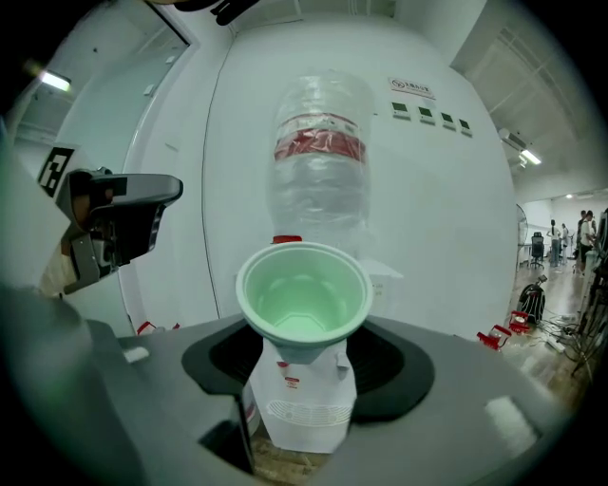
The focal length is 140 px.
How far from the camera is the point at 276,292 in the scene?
106 millimetres

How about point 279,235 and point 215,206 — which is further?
point 215,206

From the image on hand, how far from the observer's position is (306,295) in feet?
0.364

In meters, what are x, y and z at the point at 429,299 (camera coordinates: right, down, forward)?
(0.516, 0.237, 0.448)

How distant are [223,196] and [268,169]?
9.07 inches

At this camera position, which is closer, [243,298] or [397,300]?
[243,298]

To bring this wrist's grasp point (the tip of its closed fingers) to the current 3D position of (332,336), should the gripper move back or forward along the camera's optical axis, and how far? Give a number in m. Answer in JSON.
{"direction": "back", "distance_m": 0.046}

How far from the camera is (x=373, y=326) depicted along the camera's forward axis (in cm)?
7.4

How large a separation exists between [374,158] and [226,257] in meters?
0.727

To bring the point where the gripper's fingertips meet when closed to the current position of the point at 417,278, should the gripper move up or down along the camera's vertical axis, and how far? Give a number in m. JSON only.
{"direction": "down", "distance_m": 0.090}

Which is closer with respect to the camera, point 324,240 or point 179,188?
point 179,188

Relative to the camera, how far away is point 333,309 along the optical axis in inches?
4.17

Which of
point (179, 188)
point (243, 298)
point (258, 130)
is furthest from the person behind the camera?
point (258, 130)

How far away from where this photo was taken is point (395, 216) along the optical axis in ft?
1.539

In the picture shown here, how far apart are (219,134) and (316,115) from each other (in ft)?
2.039

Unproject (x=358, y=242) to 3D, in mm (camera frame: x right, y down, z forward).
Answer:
(112, 2, 279)

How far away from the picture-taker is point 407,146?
44.9 cm

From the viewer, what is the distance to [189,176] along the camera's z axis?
59.9cm

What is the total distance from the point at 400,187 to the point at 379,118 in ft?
1.083

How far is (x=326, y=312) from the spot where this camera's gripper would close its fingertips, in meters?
0.026

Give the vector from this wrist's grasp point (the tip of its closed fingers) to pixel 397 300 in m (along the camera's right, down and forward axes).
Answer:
(0.169, 0.049, 0.104)

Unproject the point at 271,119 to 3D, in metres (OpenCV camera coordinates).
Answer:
(-0.146, -0.557, 0.526)

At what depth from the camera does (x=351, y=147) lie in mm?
264

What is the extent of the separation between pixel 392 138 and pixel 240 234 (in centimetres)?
74.7

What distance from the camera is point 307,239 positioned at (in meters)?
0.294

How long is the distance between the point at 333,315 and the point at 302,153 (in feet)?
0.920

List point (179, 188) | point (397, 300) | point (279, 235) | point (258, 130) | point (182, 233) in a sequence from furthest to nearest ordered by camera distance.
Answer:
point (182, 233) → point (258, 130) → point (279, 235) → point (397, 300) → point (179, 188)
